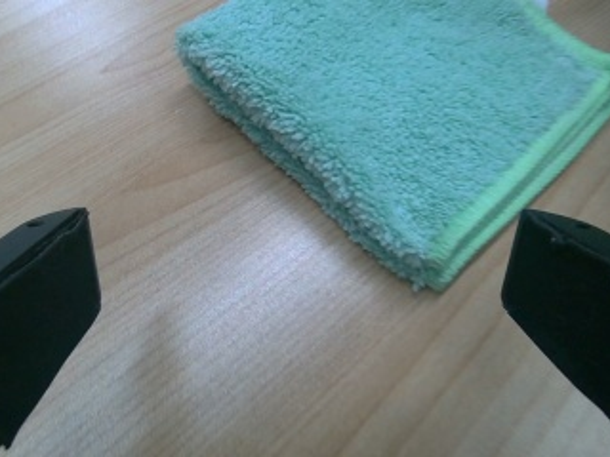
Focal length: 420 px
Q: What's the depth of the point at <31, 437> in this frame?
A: approx. 0.106 metres
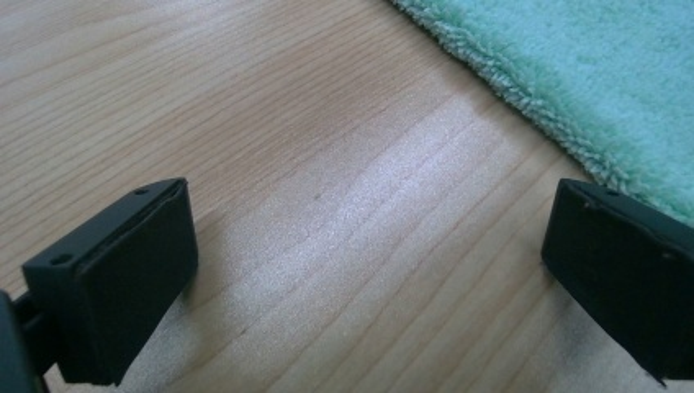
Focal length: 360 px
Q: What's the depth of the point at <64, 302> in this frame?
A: approx. 0.053 metres
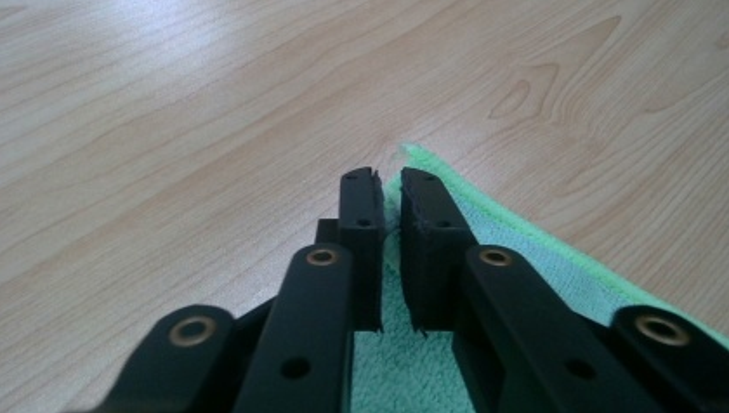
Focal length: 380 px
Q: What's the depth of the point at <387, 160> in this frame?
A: approx. 0.163 metres
